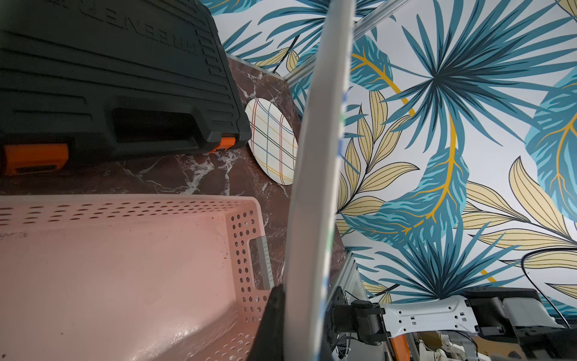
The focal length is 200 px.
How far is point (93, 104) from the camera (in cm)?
20.8
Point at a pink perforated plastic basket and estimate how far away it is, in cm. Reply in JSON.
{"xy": [127, 276], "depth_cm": 25.0}
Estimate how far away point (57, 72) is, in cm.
19.3
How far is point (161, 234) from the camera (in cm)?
29.4
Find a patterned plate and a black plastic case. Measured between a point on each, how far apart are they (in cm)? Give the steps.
Patterned plate: pixel (273, 144), depth ≈ 60.3 cm
Black plastic case: pixel (117, 83), depth ≈ 23.2 cm
Difference across the image ≈ 15.4 cm
Depth difference = 60.3 - 23.2 = 37.1 cm
Straight-line distance = sqrt(difference across the image^2 + depth difference^2) = sqrt(15.4^2 + 37.1^2) = 40.2 cm
